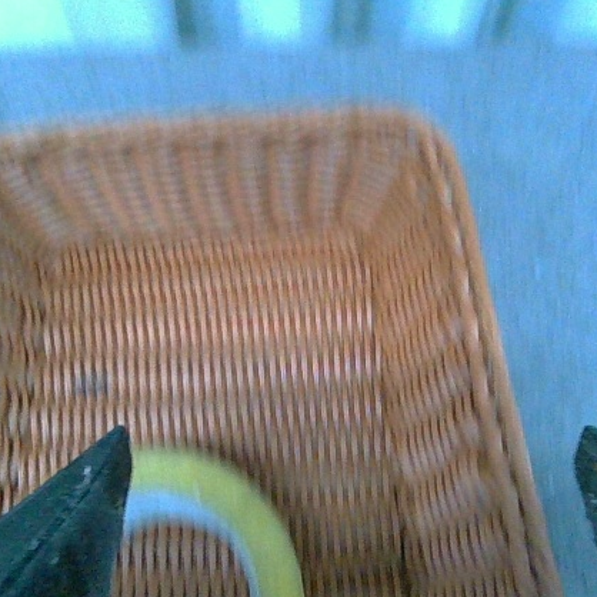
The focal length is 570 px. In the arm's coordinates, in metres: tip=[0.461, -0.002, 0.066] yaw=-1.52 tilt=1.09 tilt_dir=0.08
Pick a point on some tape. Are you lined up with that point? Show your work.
Tape: at (267, 550)
Going straight down, the gripper lands at: (329, 571)
Offset right in the image ≈ -0.021 m
Offset up in the image ≈ -0.001 m
Image right, in the arm's axes = (cos(yaw), sin(yaw)) = (cos(-1.52), sin(-1.52)) = (0.051, -0.999)
Image up, in the arm's axes = (-sin(yaw), cos(yaw)) = (0.999, 0.051)
Move = offset right * image right + offset up * image up = -0.021 * (0.051, -0.999) + (-0.001) * (0.999, 0.051) = (-0.002, 0.021) m
Goal = tip + move = (0.461, -0.002) + (-0.002, 0.021) = (0.459, 0.019) m
Distance to move = sqrt((-0.002)^2 + 0.021^2) = 0.021 m
Lined up (within 0.02 m)? 0.021 >= 0.02, so no
